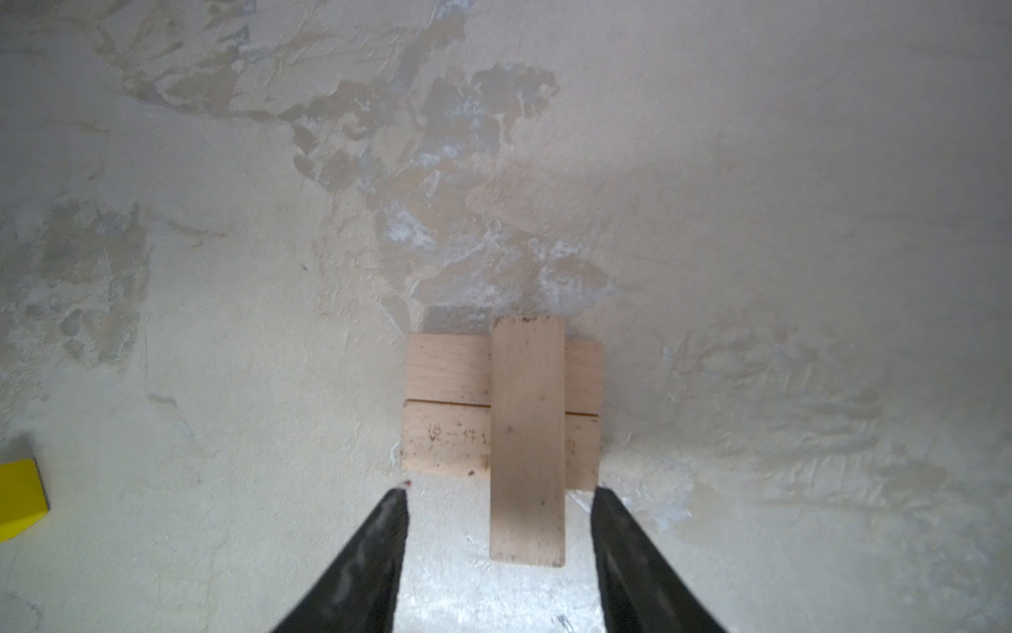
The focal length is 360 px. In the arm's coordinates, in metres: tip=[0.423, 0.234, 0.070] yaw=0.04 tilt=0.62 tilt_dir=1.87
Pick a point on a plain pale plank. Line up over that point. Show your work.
Plain pale plank: pixel (528, 339)
Where the gripper would land: (508, 485)
Gap right in the image ≈ 0.007 m
Gap up in the image ≈ 0.045 m
Image right, in the arm's axes = (cos(yaw), sin(yaw)) = (cos(0.04), sin(0.04)) = (0.999, 0.040)
Image up, in the arm's axes = (-sin(yaw), cos(yaw)) = (-0.040, 0.999)
Move = gap right × image right + gap up × image up = 0.007 × (0.999, 0.040) + 0.045 × (-0.040, 0.999) = (0.005, 0.045) m
New position = tip + move = (0.423, 0.234) + (0.005, 0.045) = (0.428, 0.279) m
Distance to move = √(0.005² + 0.045²) = 0.045 m
Lined up already (within 0.02 m)? 0.045 ≥ 0.02, so no
